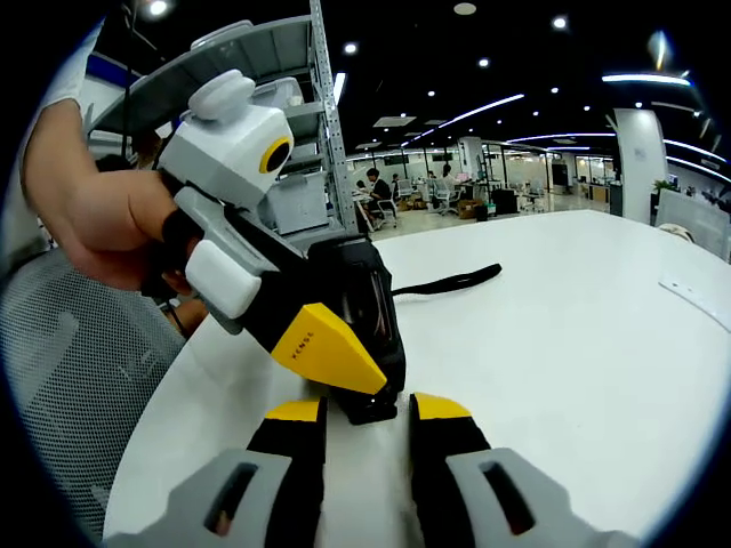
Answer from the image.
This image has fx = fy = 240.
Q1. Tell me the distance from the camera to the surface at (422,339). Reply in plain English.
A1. The camera is 0.174 meters from the surface at (422,339).

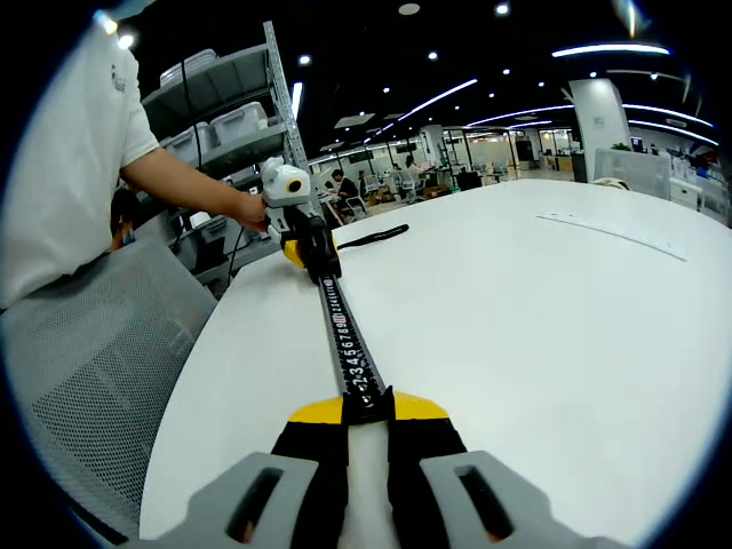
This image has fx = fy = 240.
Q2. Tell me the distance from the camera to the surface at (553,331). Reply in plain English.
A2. The camera is 0.128 meters from the surface at (553,331).

